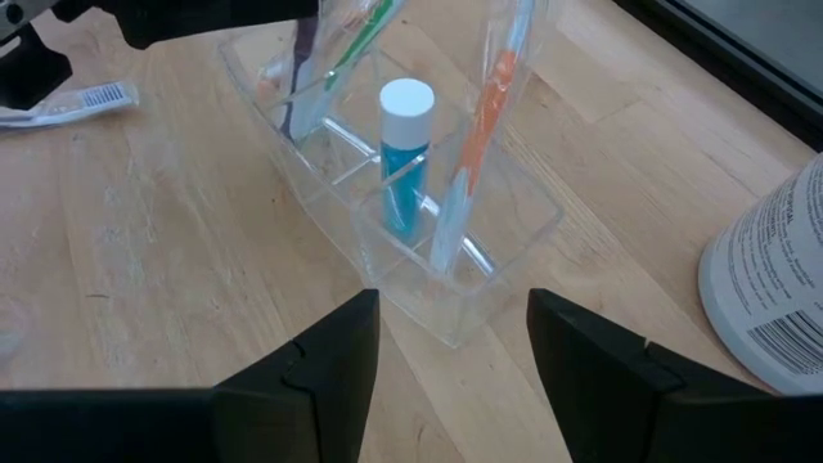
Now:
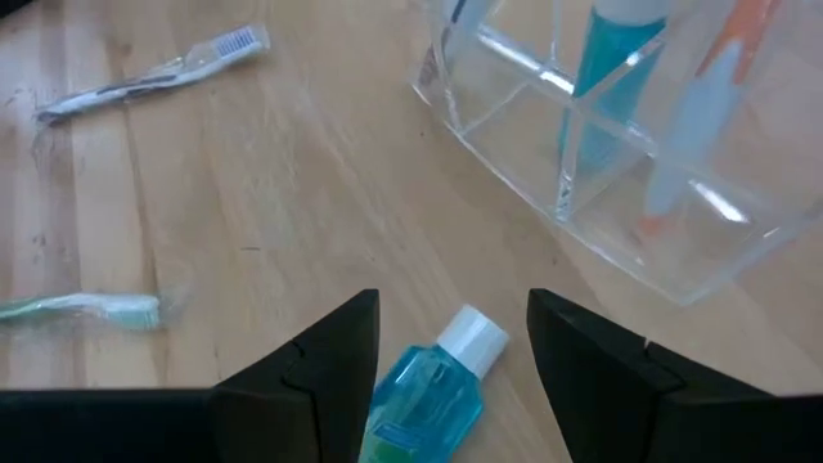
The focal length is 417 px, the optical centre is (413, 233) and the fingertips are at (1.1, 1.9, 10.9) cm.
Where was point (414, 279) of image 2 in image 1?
[252, 327]
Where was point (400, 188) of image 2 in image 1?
[249, 246]
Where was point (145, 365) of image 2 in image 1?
out of view
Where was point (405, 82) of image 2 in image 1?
[264, 150]
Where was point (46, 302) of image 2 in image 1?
out of view
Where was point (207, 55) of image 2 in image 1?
[72, 104]
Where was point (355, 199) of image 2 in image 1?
[207, 254]
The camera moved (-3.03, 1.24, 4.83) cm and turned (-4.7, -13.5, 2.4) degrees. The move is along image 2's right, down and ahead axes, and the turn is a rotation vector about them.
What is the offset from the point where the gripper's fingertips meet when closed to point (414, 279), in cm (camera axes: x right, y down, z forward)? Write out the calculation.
Match in image 1: (252, 327)
Lens distortion: small
With the camera's turn undone = (252, 327) rotated by (4.7, 13.5, -2.4) degrees = (362, 291)
Disparity in x = 362 - 414 = -52 px
Pixels from centre = 362 - 413 = -51 px
Depth = (focal length × move right - pixels from centre × move ahead) / disparity = (417 × (-3.03) - (-51) × 4.83) / (-52) = (-1263.51 - (-246.33)) / (-52) = -1017.18 / (-52) = 19.6 cm
Right of the camera = (x - centre x) × depth / focal length = (414 - 413) × 19.6 / 417 = 0.0 cm
Down from the camera = (y - centre y) × depth / focal length = (279 - 233) × 19.6 / 417 = 2.2 cm
From the fingertips = (right, down, depth) - fingertips = (0.0, 2.2, 19.6) - (1.1, 1.9, 10.9) = (-1.1, 0.3, 8.7) cm
Would the fingertips close on that exact spot? no
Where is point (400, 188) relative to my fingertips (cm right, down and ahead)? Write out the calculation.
Match in image 1: (249, 246)
Lens distortion: small
With the camera's turn undone = (249, 246) rotated by (4.7, 13.5, -2.4) degrees = (355, 216)
Disparity in x = 355 - 400 = -45 px
Pixels from centre = 355 - 413 = -58 px
Depth = (focal length × move right - pixels from centre × move ahead) / disparity = (417 × (-3.03) - (-58) × 4.83) / (-45) = (-1263.51 - (-280.14)) / (-45) = -983.37 / (-45) = 21.9 cm
Right of the camera = (x - centre x) × depth / focal length = (400 - 413) × 21.9 / 417 = -0.7 cm
Down from the camera = (y - centre y) × depth / focal length = (188 - 233) × 21.9 / 417 = -2.4 cm
From the fingertips = (right, down, depth) - fingertips = (-0.7, -2.4, 21.9) - (1.1, 1.9, 10.9) = (-1.8, -4.3, 11.0) cm
Would the fingertips close on that exact spot? no
